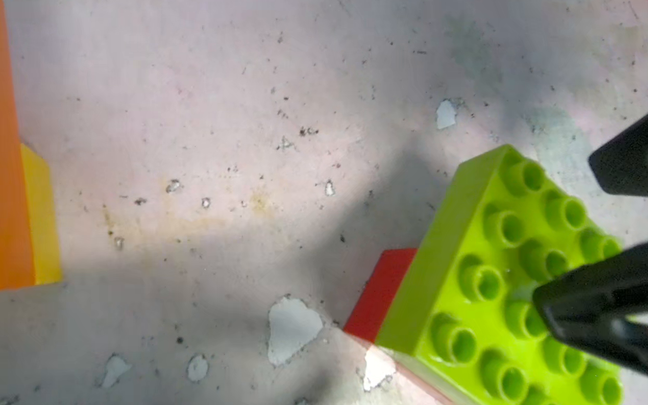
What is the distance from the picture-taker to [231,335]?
104mm

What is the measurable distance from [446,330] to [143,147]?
0.096m

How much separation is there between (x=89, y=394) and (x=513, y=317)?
0.377ft

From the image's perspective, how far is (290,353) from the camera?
0.111m

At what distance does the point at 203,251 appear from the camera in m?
0.104

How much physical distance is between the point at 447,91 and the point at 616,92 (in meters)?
0.099

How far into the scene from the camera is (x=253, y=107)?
11.6cm

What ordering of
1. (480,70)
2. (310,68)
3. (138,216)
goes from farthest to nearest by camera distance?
1. (480,70)
2. (310,68)
3. (138,216)

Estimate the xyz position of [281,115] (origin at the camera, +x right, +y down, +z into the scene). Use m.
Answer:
(-0.015, -0.027, 0.120)

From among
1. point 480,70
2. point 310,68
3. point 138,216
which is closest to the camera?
point 138,216

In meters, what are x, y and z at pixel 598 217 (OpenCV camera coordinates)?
(0.121, 0.007, 0.174)

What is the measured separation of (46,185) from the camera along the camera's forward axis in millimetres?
86

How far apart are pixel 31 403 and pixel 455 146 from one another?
160 mm

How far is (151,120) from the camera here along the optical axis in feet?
0.338

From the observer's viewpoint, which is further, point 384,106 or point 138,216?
point 384,106

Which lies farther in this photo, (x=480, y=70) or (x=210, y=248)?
(x=480, y=70)

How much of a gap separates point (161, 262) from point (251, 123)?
5.0 centimetres

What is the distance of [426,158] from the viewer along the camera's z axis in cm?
14.1

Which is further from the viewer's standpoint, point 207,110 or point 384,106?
point 384,106

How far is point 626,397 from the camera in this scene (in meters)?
0.167

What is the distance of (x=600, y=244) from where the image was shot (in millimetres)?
110

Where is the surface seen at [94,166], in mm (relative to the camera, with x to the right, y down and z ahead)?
(-67, -10, 95)

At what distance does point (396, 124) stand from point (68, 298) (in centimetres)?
12.1
